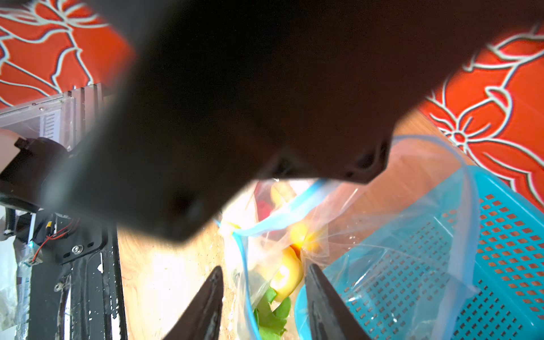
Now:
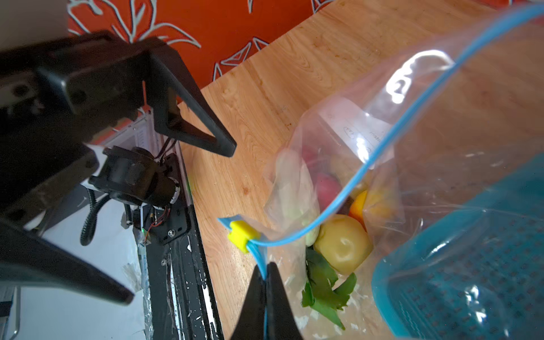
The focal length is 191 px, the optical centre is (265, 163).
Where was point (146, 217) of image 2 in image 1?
[40, 226]
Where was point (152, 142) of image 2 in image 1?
[67, 131]
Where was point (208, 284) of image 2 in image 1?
[121, 313]
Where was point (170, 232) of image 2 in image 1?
[75, 248]
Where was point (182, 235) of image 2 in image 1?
[93, 252]
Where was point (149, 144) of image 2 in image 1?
[62, 135]
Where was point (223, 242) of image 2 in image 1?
[148, 262]
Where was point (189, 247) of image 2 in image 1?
[100, 268]
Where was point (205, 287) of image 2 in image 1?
[115, 317]
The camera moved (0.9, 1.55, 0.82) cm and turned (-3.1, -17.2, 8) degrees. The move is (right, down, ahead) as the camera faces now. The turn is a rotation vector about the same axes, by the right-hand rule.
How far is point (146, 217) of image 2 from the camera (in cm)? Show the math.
In image 1: (40, 226)
Lens distortion: small
With the camera's turn undone = (40, 226) rotated by (3.1, 17.2, -8) degrees = (152, 222)
Shift in x = 152 - 146 = 6 px, too small to triangulate
Depth by eye ≈ 41.8 cm
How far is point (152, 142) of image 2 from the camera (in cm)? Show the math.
In image 1: (67, 131)
Lens distortion: small
With the camera's turn undone = (67, 131) rotated by (3.1, 17.2, -8) degrees = (157, 147)
Shift in x = 157 - 152 = 5 px, too small to triangulate
Depth by eye ≈ 53.3 cm
